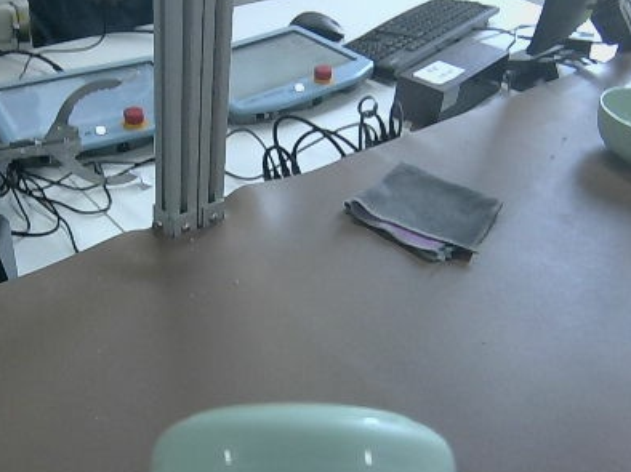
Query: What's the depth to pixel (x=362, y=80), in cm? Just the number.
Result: 126.0
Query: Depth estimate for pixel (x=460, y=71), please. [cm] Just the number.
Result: 121.0
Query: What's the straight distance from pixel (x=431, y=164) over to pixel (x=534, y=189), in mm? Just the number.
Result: 115
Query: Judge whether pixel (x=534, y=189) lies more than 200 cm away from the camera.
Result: No.
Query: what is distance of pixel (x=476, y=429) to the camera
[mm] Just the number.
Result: 558
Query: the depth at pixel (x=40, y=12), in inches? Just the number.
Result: 56.4
